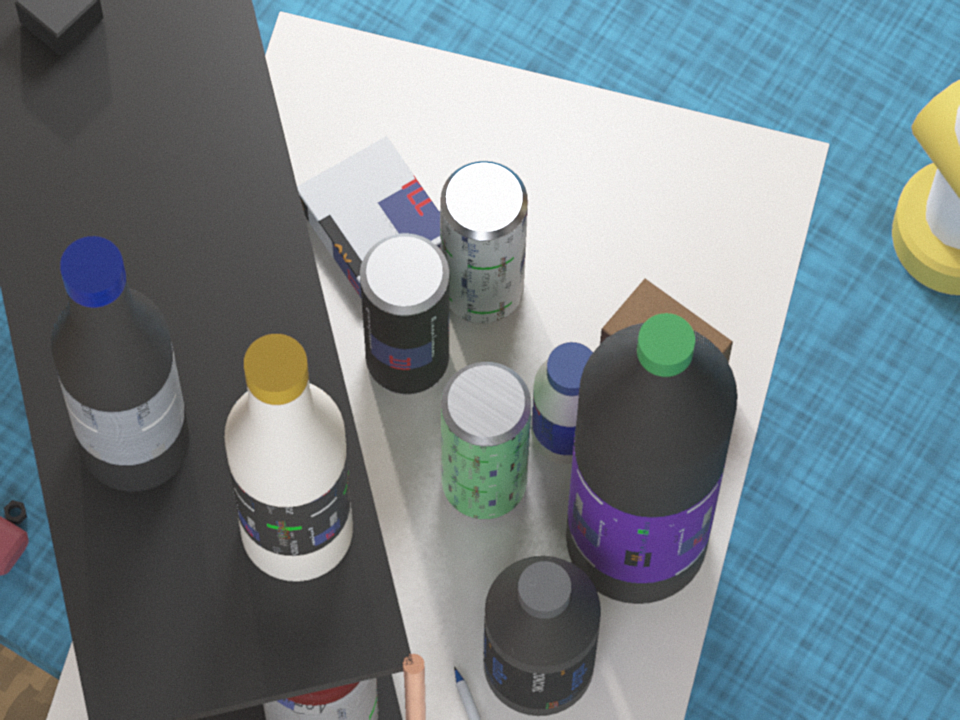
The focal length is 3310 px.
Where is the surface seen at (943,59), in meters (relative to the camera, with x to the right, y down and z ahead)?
(0.304, -0.197, 2.171)

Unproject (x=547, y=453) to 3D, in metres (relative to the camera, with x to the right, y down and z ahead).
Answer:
(0.042, 0.058, 2.053)

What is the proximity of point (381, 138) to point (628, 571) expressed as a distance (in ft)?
1.119

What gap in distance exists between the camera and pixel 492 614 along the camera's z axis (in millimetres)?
1910

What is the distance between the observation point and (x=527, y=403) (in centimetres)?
193.2

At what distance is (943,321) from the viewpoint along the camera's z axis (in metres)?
2.099

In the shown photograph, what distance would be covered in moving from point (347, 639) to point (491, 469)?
23.4 centimetres

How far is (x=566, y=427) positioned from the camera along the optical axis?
2.002m

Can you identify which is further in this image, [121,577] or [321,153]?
[321,153]

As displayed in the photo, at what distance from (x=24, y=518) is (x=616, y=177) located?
1.437 ft

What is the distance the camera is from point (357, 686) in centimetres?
187.4

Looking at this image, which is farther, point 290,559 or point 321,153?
point 321,153

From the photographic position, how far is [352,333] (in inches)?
82.38

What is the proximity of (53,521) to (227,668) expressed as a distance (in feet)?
0.415

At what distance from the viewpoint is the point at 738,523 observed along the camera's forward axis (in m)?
2.045

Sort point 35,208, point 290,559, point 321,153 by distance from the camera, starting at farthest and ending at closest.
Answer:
point 321,153 → point 35,208 → point 290,559

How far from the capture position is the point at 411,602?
2024mm
